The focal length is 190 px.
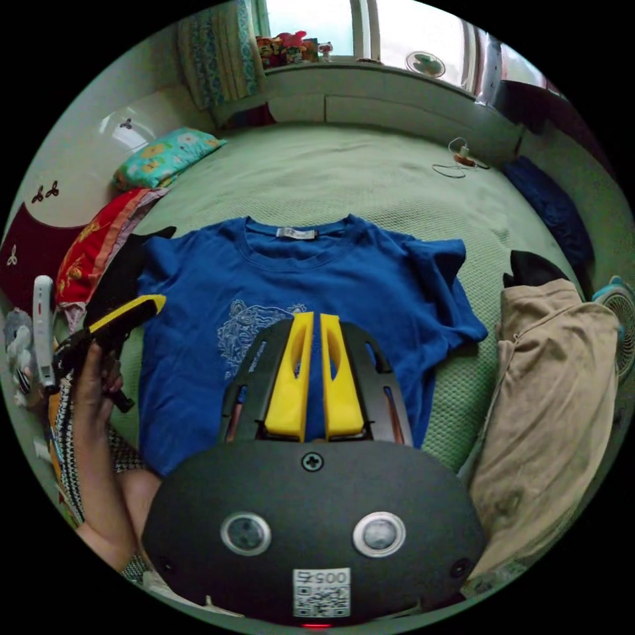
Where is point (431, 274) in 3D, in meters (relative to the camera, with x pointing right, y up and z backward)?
(0.162, 0.065, -0.229)

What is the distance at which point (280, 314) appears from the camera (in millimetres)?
257

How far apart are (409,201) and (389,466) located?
48.7 centimetres

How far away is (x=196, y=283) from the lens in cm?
28.7

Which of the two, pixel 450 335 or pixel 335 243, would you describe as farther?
pixel 335 243

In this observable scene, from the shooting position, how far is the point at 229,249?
0.310 meters

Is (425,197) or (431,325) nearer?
(431,325)

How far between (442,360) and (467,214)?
0.417 meters

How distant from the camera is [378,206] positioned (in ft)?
1.122

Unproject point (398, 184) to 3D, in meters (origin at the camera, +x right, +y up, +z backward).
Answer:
(0.222, 0.370, -0.396)

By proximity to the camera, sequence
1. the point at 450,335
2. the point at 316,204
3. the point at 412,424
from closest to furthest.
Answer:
the point at 412,424 < the point at 450,335 < the point at 316,204

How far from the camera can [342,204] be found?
0.348 meters

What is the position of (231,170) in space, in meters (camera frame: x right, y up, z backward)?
(-0.305, 0.535, -0.494)

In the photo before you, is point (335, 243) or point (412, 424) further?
point (335, 243)

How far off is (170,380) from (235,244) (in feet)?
0.867

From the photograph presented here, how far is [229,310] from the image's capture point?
0.265 meters

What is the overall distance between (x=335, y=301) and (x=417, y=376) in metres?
0.146

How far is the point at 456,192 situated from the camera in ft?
1.292

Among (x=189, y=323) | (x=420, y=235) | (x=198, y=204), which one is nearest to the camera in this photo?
(x=189, y=323)

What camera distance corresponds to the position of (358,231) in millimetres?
300

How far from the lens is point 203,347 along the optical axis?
24.6cm

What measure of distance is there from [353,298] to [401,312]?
69 millimetres

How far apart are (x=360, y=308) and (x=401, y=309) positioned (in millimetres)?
57
